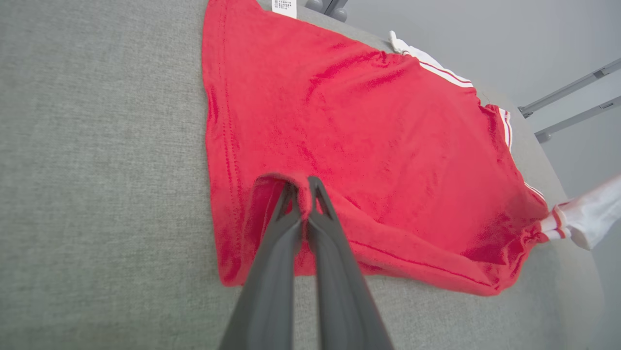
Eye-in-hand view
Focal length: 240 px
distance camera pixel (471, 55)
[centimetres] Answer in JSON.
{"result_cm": 71.6}
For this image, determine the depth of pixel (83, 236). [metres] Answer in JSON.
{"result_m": 0.109}
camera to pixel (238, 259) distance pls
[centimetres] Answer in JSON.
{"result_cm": 13.0}
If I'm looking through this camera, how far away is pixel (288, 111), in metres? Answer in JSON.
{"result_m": 0.189}
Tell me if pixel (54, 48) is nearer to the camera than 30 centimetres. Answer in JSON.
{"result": true}
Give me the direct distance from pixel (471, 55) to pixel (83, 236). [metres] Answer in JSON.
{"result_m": 0.945}
